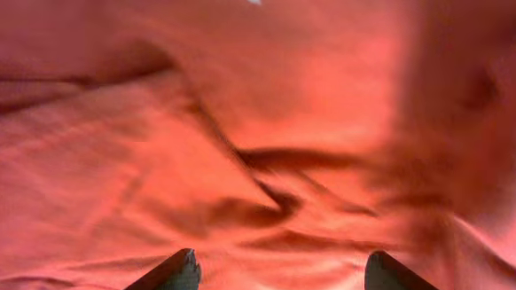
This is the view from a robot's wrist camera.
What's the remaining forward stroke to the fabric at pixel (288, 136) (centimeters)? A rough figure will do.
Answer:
5 cm in the pointing direction.
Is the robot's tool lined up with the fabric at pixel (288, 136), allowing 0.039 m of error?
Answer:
yep
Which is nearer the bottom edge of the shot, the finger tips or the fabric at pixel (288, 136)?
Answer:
The finger tips are nearer the bottom of the shot than the fabric at pixel (288, 136).
